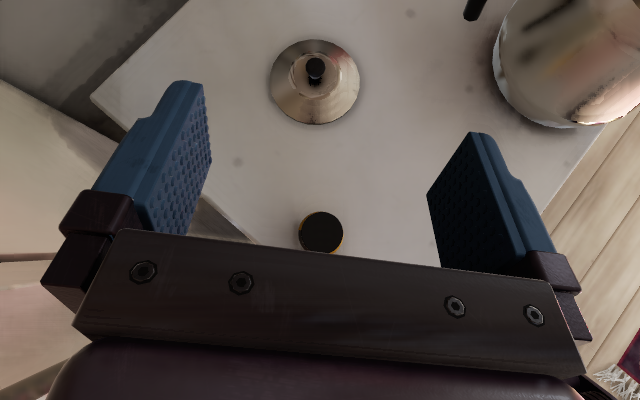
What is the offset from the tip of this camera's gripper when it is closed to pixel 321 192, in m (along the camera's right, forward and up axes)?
(-0.003, 0.275, -0.012)

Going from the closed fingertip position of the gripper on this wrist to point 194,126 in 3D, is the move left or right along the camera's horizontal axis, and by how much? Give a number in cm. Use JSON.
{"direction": "left", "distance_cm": 4.5}

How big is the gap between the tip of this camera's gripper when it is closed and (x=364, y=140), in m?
0.296

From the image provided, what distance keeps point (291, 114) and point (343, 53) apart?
10.6cm

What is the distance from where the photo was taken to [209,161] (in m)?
0.133

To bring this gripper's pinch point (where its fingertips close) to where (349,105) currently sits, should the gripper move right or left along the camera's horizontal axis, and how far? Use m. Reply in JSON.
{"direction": "right", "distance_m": 0.033}

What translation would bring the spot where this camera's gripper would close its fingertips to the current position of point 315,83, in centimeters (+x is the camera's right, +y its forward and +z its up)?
(-1.0, 27.4, 12.3)

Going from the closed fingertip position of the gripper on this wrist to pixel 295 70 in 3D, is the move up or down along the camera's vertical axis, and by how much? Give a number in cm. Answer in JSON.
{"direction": "up", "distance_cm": 13.9}

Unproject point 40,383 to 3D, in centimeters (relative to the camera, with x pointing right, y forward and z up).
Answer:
(-13.7, 16.1, -9.0)

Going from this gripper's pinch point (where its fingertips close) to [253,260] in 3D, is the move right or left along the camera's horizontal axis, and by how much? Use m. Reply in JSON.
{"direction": "left", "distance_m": 0.018}

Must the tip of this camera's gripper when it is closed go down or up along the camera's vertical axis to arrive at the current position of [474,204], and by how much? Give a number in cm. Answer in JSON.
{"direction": "down", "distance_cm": 2.2}

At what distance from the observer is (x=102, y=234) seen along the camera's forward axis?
0.229 ft

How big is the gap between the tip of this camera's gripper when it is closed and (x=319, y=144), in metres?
0.288

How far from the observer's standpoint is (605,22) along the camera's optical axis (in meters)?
0.299

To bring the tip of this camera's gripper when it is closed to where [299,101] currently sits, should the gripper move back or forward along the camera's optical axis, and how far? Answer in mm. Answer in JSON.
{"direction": "forward", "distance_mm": 276}

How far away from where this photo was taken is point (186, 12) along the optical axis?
431mm

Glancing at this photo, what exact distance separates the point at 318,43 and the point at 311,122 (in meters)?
0.106

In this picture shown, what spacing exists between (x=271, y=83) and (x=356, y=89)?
10.8 centimetres

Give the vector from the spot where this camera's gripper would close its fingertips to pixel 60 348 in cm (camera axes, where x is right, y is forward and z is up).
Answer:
(-20.1, 11.9, -13.3)

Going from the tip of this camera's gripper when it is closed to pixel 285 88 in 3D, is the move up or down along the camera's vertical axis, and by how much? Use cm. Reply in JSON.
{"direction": "up", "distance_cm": 11.8}
